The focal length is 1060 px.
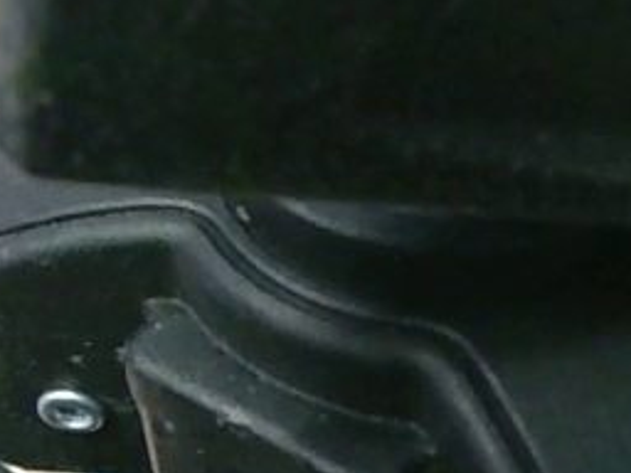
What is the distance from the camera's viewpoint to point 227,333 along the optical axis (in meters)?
0.077

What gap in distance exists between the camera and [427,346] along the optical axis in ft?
0.234

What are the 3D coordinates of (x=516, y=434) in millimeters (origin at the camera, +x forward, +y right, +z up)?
(67, 13, -13)

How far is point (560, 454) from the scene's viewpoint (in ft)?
0.217

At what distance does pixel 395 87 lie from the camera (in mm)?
43

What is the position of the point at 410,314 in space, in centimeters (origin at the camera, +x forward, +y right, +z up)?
(7.2, 0.7, -0.5)

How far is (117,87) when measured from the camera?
3.9 centimetres

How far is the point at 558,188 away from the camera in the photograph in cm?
4.8

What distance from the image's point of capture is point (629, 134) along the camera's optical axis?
0.048 m

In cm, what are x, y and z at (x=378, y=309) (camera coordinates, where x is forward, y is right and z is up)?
(7.3, 0.5, -0.5)

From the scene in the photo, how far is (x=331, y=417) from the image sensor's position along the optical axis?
7.5 cm

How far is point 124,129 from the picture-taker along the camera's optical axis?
4.0cm
